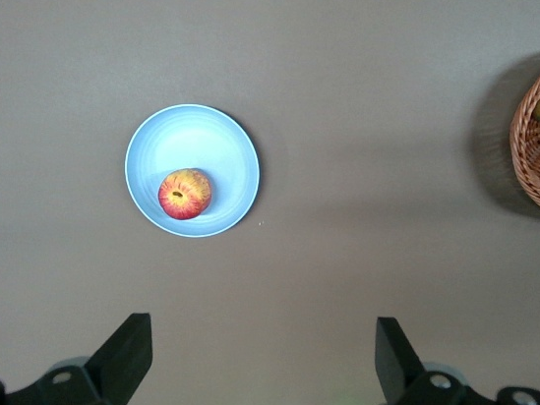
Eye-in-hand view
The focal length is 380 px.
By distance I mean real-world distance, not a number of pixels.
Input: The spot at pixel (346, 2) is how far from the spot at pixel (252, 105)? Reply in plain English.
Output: About 19.8 cm apart.
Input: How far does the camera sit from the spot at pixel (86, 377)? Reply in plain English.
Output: I'd estimate 10.8 cm.
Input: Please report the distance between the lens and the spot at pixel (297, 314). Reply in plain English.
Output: Looks like 64.0 cm.
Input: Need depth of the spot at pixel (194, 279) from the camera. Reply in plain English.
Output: The spot at pixel (194, 279) sits about 63.7 cm away.
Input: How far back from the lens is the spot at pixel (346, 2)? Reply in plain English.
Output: Depth: 52.8 cm.
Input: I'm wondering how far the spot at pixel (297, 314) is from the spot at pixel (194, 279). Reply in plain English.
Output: ~18.1 cm
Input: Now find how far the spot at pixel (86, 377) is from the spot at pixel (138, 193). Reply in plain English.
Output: About 50.4 cm.
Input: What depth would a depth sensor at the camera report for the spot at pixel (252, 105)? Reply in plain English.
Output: Close to 56.7 cm.
